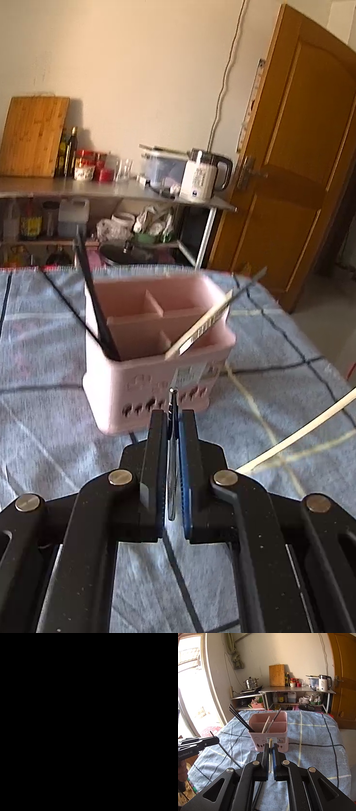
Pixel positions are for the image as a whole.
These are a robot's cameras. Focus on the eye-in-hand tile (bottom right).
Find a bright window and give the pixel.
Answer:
[188, 687]

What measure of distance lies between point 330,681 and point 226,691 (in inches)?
69.44

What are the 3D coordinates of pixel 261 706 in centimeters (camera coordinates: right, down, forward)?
(-10.1, -26.9, 144.2)

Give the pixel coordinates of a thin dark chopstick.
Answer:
(226,752)

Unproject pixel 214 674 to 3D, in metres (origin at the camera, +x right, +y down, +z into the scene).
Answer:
(-0.926, -0.833, 1.105)

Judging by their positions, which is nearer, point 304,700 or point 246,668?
point 304,700

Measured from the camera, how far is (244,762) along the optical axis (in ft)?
1.04

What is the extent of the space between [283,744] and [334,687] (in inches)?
51.39

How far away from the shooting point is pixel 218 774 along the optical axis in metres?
0.27

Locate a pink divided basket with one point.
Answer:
(270, 731)

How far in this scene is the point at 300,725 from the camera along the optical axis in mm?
465

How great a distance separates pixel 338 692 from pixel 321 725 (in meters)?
1.06

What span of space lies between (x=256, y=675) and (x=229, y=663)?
66.7cm

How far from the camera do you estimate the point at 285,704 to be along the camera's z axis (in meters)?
1.59

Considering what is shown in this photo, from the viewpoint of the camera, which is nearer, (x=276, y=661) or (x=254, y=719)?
(x=254, y=719)

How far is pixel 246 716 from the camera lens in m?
0.68

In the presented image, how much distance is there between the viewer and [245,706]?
1651 mm

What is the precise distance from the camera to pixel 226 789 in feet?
0.14

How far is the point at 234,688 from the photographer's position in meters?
1.58

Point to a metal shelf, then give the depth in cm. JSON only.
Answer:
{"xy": [297, 689], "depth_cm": 116.8}

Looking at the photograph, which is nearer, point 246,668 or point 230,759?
point 230,759
